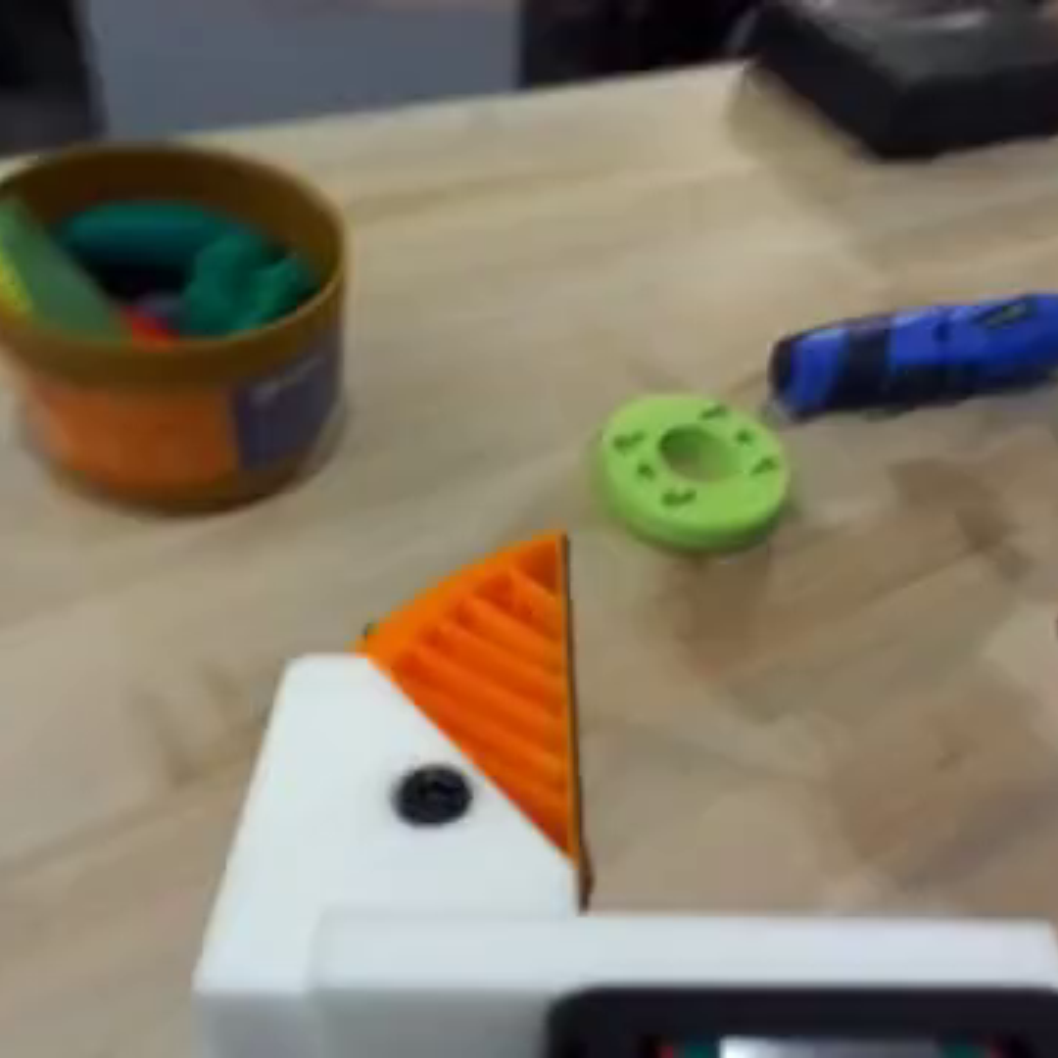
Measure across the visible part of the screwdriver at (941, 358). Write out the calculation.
Real size ≈ 5.1 cm
Edge pixels: (934, 306), (948, 399)
Size in the image = √((948 - 934)² + (399 - 306)²) = 94 px
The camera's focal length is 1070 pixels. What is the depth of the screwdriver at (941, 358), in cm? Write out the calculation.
Depth = focal length × real size / size in the image = 1070 × 5.1 / 94 = 58.1 cm
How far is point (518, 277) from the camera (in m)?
0.594
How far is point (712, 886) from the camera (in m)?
0.377
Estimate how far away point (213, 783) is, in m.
0.373
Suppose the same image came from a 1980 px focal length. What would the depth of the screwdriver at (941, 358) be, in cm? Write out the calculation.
Depth = focal length × real size / size in the image = 1980 × 5.1 / 94 = 107.4 cm
